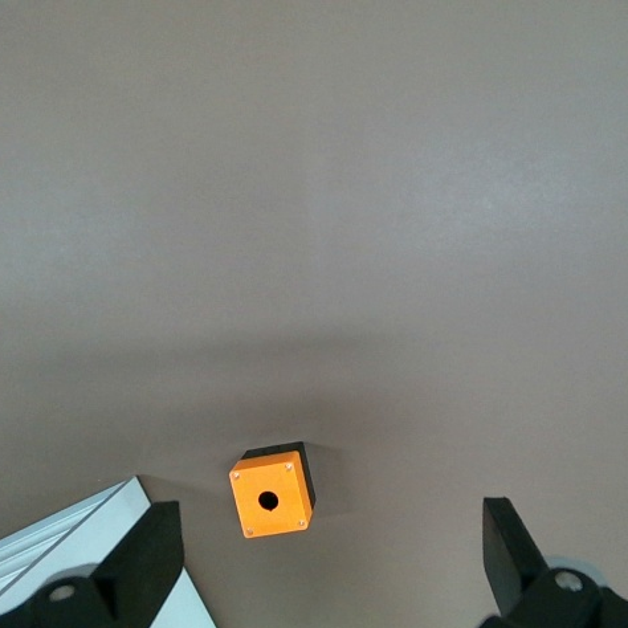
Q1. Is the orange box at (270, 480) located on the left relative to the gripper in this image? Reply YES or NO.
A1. YES

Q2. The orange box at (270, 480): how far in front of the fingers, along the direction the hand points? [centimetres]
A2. approximately 36.9 centimetres

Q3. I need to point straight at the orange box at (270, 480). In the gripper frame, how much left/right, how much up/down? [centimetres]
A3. left by 8.8 centimetres, then down by 15.5 centimetres

